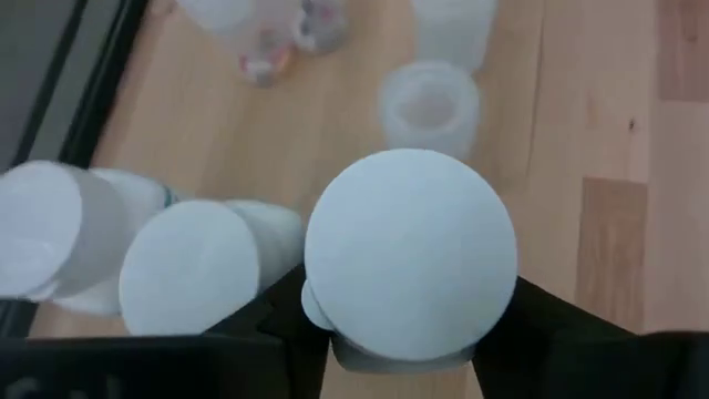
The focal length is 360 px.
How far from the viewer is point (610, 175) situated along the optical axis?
291mm

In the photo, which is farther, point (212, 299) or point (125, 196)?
point (125, 196)

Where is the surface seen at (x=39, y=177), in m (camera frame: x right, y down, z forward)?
(-0.092, -0.007, 0.103)

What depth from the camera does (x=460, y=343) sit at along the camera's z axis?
6.4 cm

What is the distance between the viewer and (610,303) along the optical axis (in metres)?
0.27

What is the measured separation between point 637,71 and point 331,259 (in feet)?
1.19

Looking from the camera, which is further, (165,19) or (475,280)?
(165,19)

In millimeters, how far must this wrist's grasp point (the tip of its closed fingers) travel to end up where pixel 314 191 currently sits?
82

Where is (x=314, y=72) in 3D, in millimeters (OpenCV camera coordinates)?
(-24, -72, 197)

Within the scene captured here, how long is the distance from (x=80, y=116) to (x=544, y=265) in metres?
0.48

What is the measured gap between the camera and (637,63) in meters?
0.31

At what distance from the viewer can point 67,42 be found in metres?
1.64

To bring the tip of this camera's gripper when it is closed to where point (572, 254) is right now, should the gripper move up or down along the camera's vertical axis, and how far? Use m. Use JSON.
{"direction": "down", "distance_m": 0.021}

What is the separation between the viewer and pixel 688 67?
0.981 ft

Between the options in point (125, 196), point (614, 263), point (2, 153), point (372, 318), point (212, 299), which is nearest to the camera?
point (372, 318)

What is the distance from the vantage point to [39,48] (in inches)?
65.41

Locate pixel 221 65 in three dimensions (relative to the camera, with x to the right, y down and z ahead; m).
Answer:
(-0.150, -0.151, 0.392)

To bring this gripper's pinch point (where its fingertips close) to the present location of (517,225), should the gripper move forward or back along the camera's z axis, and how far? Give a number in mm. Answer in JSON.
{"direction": "forward", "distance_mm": 185}

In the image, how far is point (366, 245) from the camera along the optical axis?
6.9 cm

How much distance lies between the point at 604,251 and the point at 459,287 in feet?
0.91

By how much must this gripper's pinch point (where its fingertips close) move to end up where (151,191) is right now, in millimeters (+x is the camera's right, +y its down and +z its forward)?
(-82, -23, 14)

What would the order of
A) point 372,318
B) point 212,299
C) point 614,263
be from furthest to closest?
point 614,263, point 212,299, point 372,318

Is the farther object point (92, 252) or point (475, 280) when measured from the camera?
point (92, 252)

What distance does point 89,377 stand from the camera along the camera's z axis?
1.45 inches

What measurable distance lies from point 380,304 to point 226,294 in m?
0.04

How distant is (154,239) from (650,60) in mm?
396
